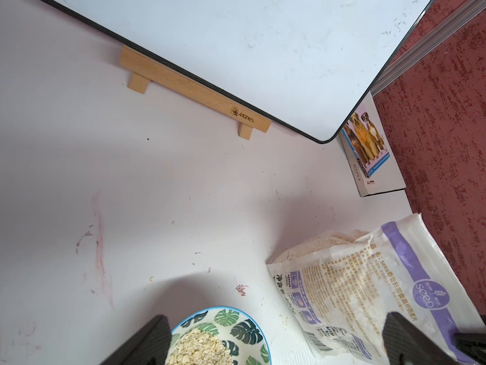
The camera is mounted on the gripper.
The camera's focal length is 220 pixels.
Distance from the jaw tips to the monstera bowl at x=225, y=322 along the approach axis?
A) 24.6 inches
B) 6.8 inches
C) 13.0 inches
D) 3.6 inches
D
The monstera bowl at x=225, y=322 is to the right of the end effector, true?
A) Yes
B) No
B
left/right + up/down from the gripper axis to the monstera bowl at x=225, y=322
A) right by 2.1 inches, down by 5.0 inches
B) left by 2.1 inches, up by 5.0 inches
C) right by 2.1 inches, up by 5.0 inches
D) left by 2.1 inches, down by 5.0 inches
D
